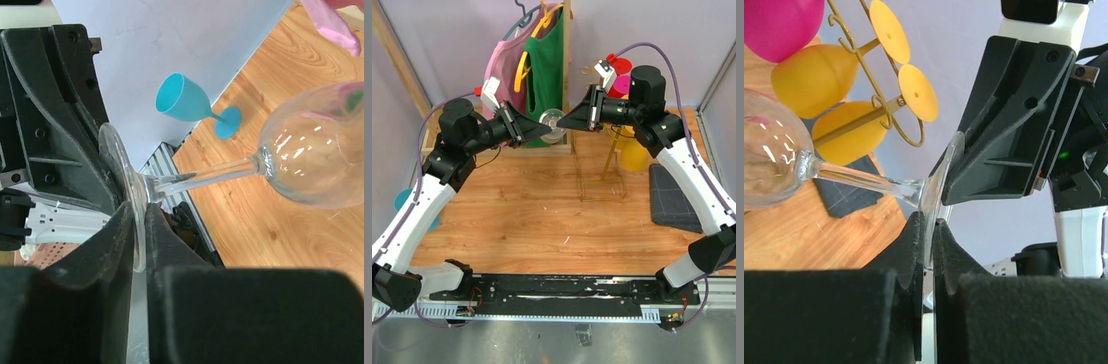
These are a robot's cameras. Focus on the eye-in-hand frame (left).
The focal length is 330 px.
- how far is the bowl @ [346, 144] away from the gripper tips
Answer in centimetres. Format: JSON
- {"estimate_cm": 10.1}
